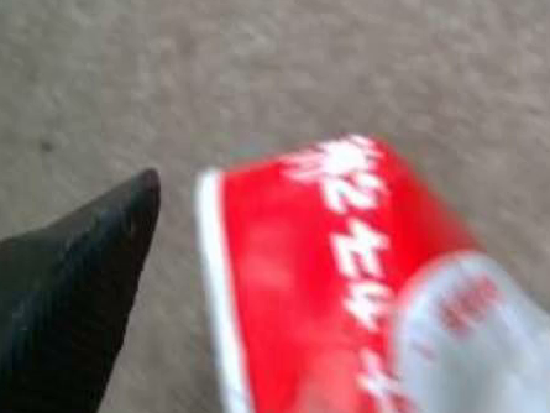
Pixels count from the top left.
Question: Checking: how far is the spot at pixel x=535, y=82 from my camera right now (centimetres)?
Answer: 20.5

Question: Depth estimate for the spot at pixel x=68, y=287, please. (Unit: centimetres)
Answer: 9.5

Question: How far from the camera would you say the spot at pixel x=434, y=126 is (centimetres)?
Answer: 20.7

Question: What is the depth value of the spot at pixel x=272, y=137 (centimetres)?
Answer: 21.3

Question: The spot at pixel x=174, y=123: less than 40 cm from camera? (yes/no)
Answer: Yes.

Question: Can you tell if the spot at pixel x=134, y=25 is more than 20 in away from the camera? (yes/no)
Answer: No.

